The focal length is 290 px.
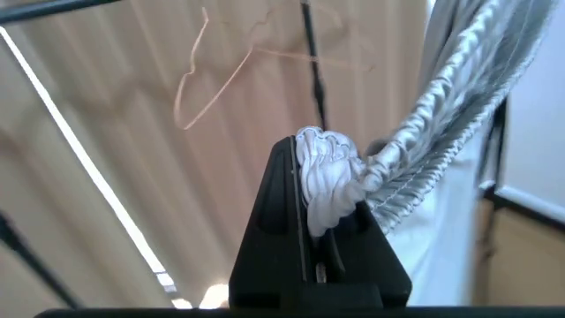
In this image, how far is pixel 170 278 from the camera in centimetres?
109.3

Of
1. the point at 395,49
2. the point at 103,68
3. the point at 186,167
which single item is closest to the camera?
the point at 103,68

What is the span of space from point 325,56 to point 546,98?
82.2 cm

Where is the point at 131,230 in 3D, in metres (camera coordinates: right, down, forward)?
(-0.490, 0.232, 0.955)

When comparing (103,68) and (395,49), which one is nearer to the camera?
(103,68)

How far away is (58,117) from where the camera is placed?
74.4cm

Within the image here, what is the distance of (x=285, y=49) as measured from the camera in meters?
0.997

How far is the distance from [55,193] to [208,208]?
466 mm

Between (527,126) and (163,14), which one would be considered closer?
(163,14)

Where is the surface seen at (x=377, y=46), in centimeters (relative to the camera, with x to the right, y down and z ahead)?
(41.0, -47.6, 118.8)

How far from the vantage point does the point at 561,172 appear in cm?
106.9

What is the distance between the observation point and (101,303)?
3.305 ft

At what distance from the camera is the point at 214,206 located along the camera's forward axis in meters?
1.097

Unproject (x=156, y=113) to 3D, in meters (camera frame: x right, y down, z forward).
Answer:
(-0.368, -0.144, 0.870)

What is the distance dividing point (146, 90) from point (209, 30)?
0.258 meters

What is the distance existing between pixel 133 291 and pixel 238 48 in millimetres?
949

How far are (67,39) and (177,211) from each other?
602mm

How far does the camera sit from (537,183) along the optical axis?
1150 millimetres

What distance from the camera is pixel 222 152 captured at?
1.020m

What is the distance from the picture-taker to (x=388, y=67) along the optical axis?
1.260 meters

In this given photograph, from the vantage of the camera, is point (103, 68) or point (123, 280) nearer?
point (103, 68)

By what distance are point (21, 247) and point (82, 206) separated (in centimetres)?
21.4

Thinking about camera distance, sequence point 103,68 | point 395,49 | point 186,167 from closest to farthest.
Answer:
point 103,68 < point 186,167 < point 395,49
